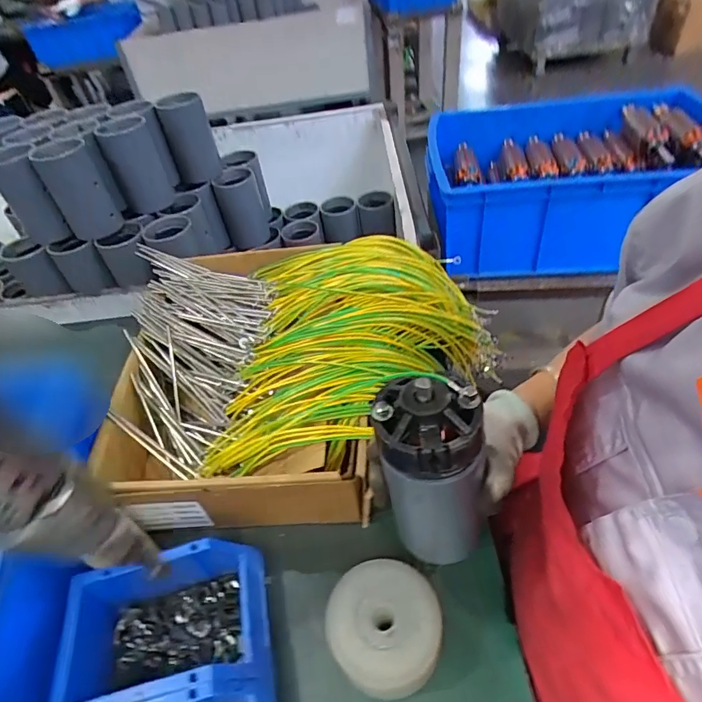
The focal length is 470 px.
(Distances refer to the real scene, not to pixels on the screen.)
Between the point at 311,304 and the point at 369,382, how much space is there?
14.8 cm

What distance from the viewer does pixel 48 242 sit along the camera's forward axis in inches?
28.61

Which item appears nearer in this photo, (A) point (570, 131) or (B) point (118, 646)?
(B) point (118, 646)

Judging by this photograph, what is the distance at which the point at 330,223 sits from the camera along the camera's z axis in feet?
3.039

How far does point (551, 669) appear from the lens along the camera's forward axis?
0.271 meters

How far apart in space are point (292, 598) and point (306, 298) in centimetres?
33.1

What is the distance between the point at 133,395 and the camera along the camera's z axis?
517 millimetres

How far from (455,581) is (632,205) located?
629 millimetres

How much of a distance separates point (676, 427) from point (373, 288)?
0.382 m

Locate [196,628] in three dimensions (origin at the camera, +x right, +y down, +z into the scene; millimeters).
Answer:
(-140, 251, 422)

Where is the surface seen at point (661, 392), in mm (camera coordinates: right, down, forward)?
(154, 20, 230)

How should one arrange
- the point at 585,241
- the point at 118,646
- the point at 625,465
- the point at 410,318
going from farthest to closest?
the point at 585,241
the point at 410,318
the point at 118,646
the point at 625,465

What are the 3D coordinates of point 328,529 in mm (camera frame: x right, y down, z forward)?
(-22, 181, 472)

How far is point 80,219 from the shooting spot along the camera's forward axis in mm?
707

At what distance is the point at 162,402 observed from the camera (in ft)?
1.729

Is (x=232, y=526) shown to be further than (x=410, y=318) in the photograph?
No

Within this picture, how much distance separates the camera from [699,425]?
0.693 ft

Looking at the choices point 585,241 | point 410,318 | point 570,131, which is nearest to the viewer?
point 410,318

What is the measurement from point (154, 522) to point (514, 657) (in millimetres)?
351

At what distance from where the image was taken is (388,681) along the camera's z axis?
33.4 centimetres

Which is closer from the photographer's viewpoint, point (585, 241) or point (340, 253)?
point (340, 253)

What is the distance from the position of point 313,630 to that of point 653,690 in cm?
28.0

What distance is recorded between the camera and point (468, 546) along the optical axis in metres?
0.384
